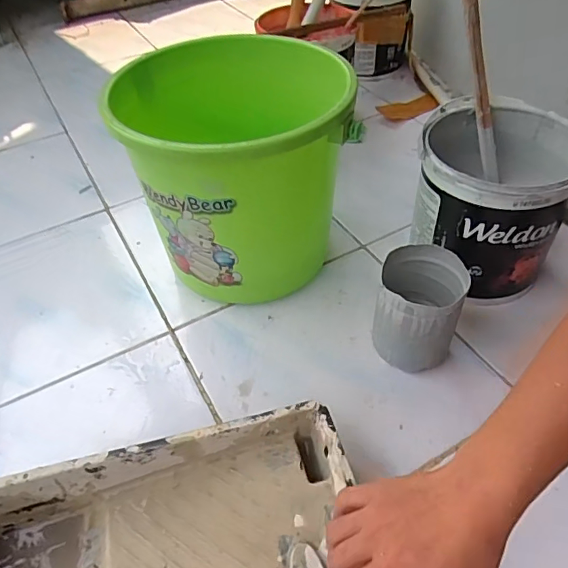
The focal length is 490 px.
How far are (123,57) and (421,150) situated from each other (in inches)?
40.67

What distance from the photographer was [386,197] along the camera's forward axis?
2.515 feet

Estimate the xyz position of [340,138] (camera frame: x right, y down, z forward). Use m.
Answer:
(0.059, -0.151, 0.508)

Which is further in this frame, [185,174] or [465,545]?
[185,174]

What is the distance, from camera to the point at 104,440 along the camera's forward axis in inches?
20.95

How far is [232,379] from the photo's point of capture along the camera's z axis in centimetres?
56.7

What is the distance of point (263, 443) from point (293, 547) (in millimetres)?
98

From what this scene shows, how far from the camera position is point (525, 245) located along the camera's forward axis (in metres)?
0.561

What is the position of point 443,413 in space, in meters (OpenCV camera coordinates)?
(0.171, 0.139, 0.526)

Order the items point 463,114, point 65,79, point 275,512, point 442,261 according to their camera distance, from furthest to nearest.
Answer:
point 65,79 → point 463,114 → point 442,261 → point 275,512

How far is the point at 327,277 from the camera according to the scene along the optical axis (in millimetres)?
674

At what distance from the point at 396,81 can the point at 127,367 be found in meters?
0.838

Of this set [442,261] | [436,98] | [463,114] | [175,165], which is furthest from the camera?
[436,98]

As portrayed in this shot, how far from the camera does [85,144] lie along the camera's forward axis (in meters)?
0.974

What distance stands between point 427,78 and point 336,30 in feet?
1.012

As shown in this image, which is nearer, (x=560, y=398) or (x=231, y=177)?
(x=560, y=398)

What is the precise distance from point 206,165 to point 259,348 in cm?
23.5

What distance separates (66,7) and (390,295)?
1515 millimetres

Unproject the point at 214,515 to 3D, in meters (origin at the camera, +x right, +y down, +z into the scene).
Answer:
(-0.061, 0.204, 0.432)

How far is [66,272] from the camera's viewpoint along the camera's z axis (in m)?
0.718

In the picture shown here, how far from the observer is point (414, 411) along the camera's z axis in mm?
530

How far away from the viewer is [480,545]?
298 millimetres

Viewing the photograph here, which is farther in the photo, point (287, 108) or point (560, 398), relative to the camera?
point (287, 108)
